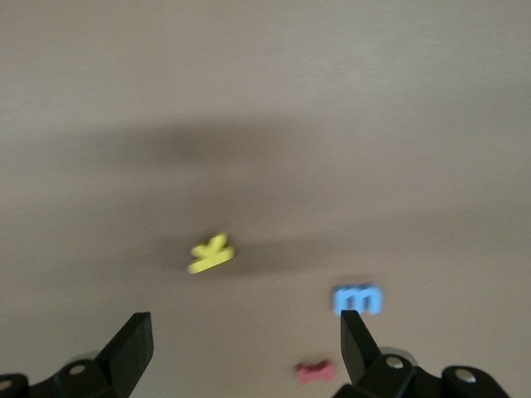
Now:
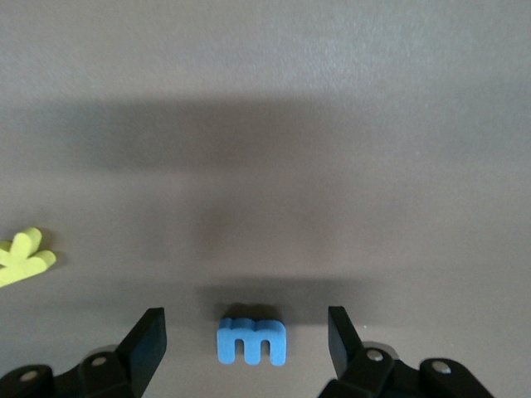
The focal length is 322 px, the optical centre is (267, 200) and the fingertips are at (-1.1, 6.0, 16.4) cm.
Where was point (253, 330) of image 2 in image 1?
[359, 290]
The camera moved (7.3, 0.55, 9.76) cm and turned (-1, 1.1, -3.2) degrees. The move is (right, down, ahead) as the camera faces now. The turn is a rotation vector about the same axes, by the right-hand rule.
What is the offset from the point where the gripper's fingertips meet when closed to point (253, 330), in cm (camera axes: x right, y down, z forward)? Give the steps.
Match in image 1: (359, 290)
Lens distortion: small
Without the rotation = (359, 290) rotated by (1, -1.1, 3.2) degrees = (347, 288)
Disparity in x = 347 − 253 = 94 px
Pixels from centre = 347 − 267 = 80 px
Depth = (focal length × move right − pixels from centre × move ahead) / disparity = (322 × 7.3 − 80 × 9.76) / 94 = (2350.6 − 780.8) / 94 = 1569.8 / 94 = 16.7 cm
Right of the camera = (x − centre x) × depth / focal length = (253 − 267) × 16.7 / 322 = -0.7 cm
Down from the camera = (y − centre y) × depth / focal length = (330 − 200) × 16.7 / 322 = 6.7 cm
From the fingertips = (right, down, depth) − fingertips = (-0.7, 6.7, 16.7) − (-1.1, 6.0, 16.4) = (0.4, 0.7, 0.3) cm
Would closing now pinch that exact spot? yes
